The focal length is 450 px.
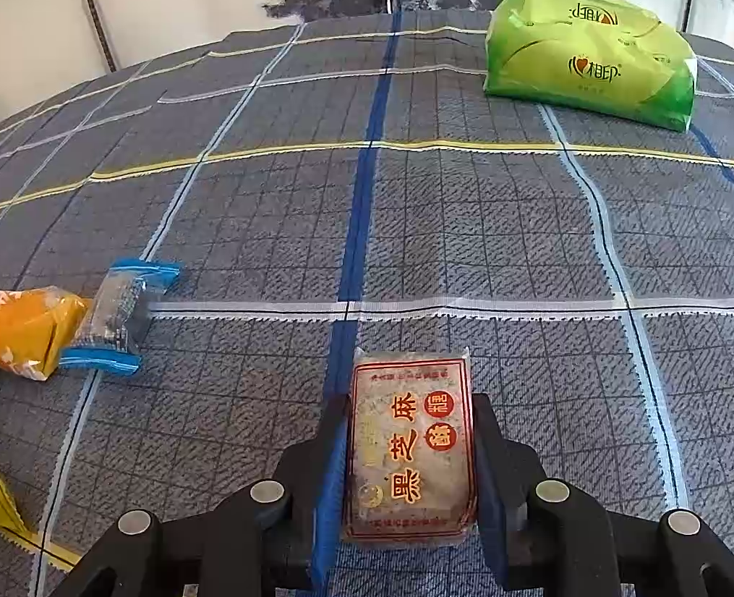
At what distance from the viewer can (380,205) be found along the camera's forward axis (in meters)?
0.195

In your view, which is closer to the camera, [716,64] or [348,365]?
[348,365]

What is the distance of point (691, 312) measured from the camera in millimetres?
135

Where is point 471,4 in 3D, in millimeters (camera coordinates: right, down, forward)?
(137, -411, 511)

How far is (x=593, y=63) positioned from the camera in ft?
0.671

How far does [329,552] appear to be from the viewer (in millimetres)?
75

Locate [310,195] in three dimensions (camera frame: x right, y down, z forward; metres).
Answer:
(-0.027, -0.048, 0.207)

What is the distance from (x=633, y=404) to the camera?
0.119m

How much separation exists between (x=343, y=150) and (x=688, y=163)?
19.4 centimetres

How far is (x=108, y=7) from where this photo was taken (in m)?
0.528

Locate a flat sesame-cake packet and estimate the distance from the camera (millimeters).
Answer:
(412, 446), 102 millimeters

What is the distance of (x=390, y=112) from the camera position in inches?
9.91

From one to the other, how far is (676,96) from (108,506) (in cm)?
33.5

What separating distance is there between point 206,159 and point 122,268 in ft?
0.336

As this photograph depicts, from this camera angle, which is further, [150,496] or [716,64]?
[716,64]

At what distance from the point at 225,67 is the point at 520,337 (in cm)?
36.9

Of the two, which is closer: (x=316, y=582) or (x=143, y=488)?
(x=316, y=582)

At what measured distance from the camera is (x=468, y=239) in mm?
174

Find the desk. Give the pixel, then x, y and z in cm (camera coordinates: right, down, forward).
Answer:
(622, 251), at (10.3, -1.9, 15.9)
